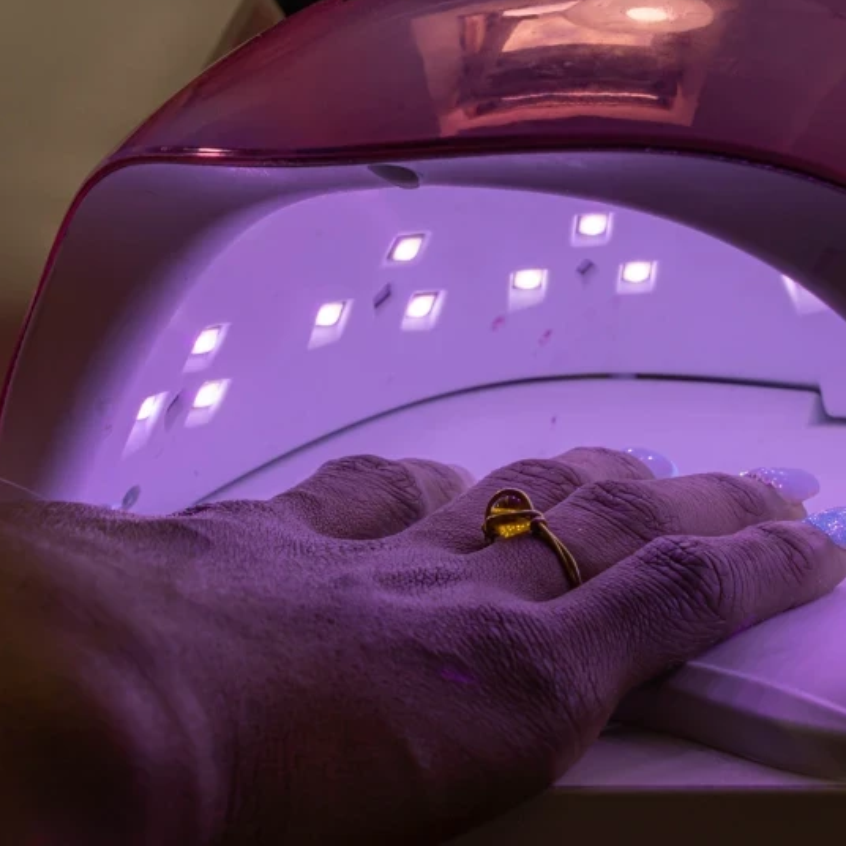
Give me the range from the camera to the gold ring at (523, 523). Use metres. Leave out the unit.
0.333
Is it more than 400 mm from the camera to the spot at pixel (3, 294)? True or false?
true
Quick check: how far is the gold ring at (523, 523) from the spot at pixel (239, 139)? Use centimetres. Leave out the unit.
8.9
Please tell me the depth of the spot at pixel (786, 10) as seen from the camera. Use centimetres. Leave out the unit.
31.1
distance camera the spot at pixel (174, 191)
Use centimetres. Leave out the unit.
34.4
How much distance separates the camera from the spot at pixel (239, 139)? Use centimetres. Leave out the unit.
31.7
